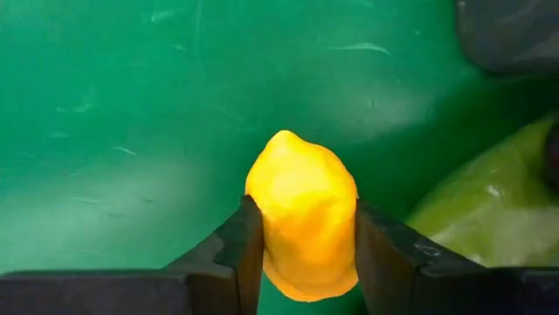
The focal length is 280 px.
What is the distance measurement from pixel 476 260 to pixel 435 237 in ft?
0.048

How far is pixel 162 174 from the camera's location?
14.8 centimetres

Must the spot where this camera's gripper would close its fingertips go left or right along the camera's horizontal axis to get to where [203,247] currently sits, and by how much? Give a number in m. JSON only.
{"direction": "left", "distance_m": 0.029}

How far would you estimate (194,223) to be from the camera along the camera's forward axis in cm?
15.3

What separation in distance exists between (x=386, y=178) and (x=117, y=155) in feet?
0.458

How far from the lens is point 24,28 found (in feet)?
0.446

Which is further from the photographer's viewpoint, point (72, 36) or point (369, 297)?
point (72, 36)

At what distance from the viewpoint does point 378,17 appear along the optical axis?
0.131 meters

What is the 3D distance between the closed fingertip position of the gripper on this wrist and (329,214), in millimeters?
16

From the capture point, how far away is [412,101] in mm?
137

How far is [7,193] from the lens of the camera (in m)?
0.153

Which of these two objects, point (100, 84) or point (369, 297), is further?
point (100, 84)

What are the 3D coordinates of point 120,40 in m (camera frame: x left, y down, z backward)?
(0.078, -0.058, -0.135)

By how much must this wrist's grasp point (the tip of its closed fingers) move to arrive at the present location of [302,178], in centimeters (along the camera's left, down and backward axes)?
(0.3, -1.3, 1.3)

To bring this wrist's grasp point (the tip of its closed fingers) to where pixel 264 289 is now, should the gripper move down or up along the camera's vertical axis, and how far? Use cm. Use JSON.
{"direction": "down", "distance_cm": 5.2}

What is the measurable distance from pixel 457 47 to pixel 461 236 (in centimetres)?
8.9

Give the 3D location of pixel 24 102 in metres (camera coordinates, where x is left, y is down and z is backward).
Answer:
(0.131, -0.029, -0.142)

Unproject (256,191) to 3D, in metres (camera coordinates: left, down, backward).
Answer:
(0.009, 0.011, -0.101)

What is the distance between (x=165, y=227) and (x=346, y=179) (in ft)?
0.347

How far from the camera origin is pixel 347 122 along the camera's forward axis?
140 millimetres

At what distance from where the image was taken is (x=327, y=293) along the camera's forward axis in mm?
103

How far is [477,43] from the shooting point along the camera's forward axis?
120mm

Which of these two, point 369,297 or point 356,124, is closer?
point 369,297

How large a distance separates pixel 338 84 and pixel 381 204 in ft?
0.213

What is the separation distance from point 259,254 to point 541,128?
0.356 ft
